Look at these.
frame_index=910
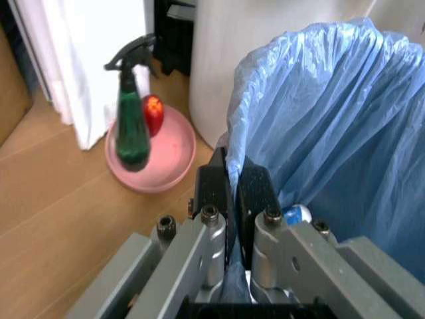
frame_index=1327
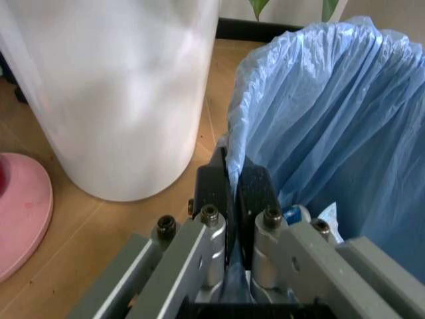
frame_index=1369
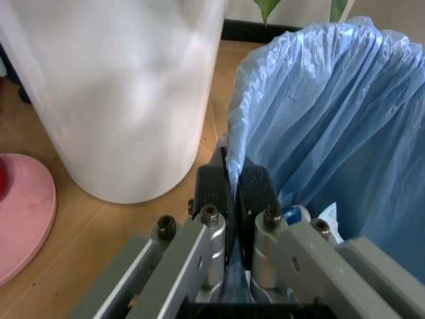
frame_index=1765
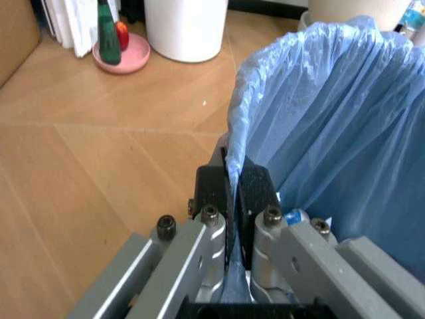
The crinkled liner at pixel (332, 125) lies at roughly 19.5 centimeters from the camera.
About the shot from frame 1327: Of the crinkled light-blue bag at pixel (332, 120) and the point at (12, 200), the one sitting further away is the point at (12, 200).
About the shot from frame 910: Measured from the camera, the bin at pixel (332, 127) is 19.6 centimeters away.
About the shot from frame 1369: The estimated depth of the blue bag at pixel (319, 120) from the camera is 19.7 centimeters.
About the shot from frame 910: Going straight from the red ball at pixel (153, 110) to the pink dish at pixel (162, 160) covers 9.4 centimeters.
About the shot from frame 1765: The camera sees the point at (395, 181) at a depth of 19.1 centimeters.
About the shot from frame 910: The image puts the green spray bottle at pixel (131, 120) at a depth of 43.6 centimeters.
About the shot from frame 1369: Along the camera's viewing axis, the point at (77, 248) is 41.1 centimeters out.
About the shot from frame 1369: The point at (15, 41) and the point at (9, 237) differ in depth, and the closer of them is the point at (15, 41).
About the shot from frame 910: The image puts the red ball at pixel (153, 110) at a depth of 51.2 centimeters.
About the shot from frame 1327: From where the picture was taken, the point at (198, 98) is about 41.3 centimeters away.
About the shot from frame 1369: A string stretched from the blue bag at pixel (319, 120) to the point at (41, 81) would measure 34.7 centimeters.
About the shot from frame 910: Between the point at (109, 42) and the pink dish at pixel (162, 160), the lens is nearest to the point at (109, 42).
